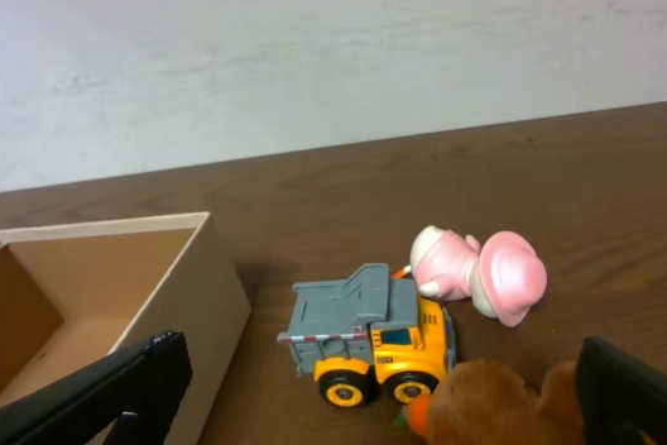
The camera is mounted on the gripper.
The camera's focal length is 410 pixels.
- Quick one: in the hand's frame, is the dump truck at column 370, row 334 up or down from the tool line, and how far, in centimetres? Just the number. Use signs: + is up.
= -8
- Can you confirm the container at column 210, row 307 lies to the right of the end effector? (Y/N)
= N
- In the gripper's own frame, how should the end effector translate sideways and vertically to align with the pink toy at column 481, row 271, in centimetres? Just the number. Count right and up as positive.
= (7, -8)
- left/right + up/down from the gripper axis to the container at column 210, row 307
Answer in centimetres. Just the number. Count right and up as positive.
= (-11, -10)
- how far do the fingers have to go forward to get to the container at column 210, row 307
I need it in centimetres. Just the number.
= 16
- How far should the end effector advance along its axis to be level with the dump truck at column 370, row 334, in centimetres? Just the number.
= 11
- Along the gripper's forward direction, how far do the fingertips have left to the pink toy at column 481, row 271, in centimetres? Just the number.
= 17
